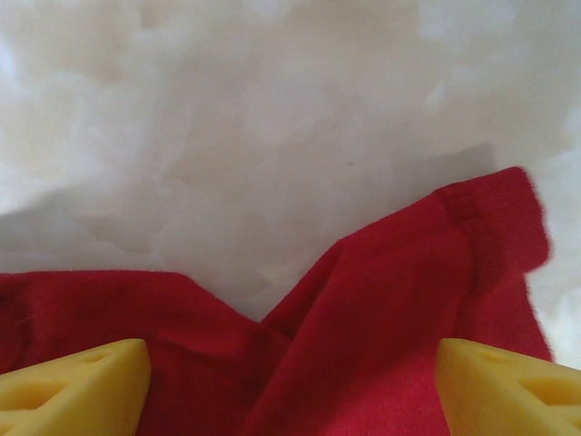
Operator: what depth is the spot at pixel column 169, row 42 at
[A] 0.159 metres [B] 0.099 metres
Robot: B
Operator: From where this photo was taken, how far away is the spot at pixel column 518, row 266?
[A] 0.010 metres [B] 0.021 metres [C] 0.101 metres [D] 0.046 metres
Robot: C
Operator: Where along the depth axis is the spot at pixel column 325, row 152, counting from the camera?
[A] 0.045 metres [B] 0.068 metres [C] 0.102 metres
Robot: C
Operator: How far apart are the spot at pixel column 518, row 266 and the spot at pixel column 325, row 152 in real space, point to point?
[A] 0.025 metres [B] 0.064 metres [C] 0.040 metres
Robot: B
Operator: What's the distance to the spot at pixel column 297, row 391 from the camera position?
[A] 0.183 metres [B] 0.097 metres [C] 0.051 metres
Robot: B
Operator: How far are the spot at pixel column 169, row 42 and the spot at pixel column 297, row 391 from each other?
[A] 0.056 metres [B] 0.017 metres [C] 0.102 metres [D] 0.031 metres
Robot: C
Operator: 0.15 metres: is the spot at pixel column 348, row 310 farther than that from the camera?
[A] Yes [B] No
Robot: B
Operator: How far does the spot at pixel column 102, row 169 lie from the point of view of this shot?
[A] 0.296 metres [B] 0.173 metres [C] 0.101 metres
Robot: C
